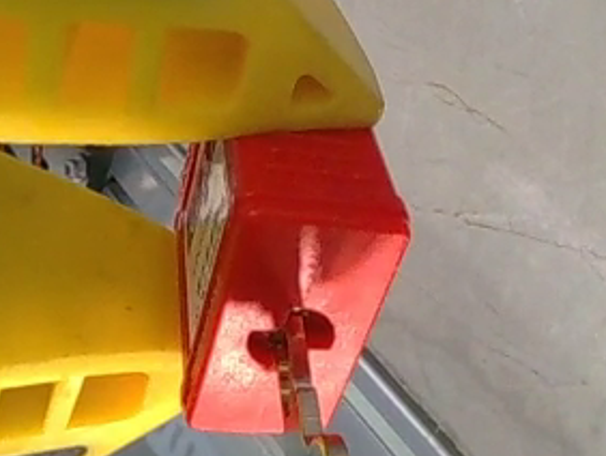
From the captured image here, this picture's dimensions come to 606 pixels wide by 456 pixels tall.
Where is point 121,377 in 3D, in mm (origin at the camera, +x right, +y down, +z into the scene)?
(-26, 22, 123)

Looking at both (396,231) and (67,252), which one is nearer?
(396,231)

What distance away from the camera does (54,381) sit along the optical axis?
0.115 m

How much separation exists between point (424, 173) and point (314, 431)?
19.5 centimetres

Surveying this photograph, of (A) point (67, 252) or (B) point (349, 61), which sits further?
(A) point (67, 252)

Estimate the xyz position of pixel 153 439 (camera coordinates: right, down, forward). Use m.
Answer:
(-0.071, 0.100, 0.404)

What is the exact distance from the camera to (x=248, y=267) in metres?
0.095

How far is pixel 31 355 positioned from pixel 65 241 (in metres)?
0.023

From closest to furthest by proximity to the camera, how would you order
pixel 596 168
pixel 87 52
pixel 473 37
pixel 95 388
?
pixel 87 52
pixel 95 388
pixel 596 168
pixel 473 37

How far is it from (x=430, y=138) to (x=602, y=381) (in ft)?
0.297

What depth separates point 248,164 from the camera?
3.81 inches

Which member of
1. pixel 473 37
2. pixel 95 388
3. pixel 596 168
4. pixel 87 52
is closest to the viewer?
pixel 87 52

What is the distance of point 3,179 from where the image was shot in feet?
0.440

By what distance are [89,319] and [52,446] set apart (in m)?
0.020

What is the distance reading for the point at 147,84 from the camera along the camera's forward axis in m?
0.091

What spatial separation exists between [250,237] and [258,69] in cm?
1.9

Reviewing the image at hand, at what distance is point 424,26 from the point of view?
0.885 ft

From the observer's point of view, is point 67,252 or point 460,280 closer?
point 67,252

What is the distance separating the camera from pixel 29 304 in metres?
0.116

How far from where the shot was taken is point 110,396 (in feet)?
0.403

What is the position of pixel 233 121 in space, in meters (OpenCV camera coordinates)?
(-0.008, -0.012, 0.098)

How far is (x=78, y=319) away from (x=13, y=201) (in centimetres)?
2.6

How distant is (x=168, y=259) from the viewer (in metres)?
0.131
